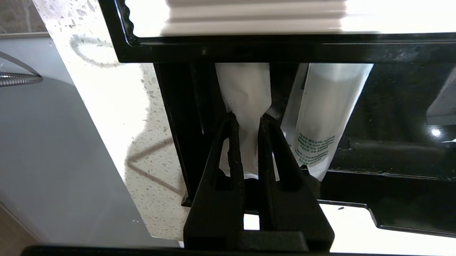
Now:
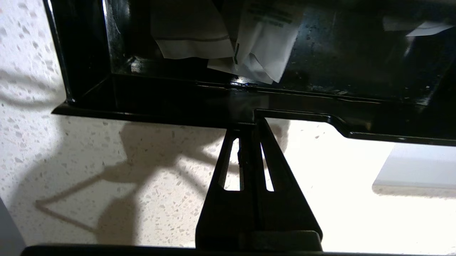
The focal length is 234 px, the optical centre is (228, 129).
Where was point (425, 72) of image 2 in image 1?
out of view
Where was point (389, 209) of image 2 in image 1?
out of view
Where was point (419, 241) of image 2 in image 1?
out of view
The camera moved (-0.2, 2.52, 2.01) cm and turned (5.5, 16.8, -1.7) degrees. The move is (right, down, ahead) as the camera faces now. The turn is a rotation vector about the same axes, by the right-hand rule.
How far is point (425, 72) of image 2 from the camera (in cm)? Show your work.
Match in image 1: out of view, so can't triangulate
Depth ≈ 14.6 cm
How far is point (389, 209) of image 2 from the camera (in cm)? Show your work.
Match in image 1: out of view, so can't triangulate
Depth ≈ 22.8 cm
